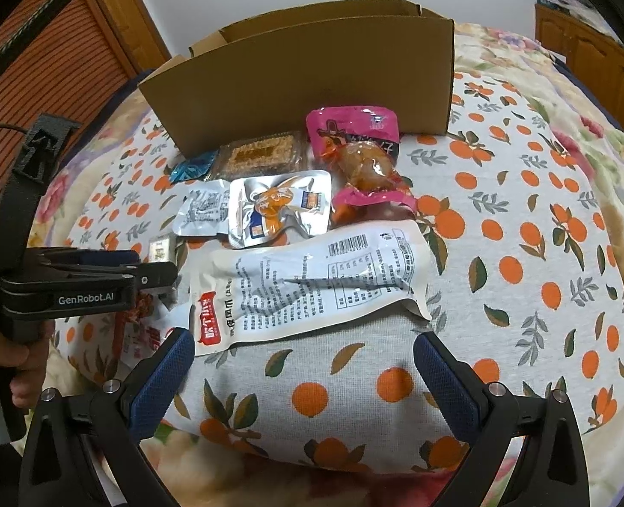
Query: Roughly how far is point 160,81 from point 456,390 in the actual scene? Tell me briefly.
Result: Estimated: 32.0 centimeters.
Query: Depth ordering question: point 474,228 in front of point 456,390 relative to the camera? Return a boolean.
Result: False
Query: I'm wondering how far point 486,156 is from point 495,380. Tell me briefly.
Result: Looks like 19.9 centimeters.
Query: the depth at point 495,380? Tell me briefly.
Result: Looks like 11.5 centimeters.
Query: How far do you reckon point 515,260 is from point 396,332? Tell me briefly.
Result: It's about 10.5 centimeters.
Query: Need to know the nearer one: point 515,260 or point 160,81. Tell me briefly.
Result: Looks like point 515,260.
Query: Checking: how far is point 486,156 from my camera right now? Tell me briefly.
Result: Its depth is about 20.2 centimeters.
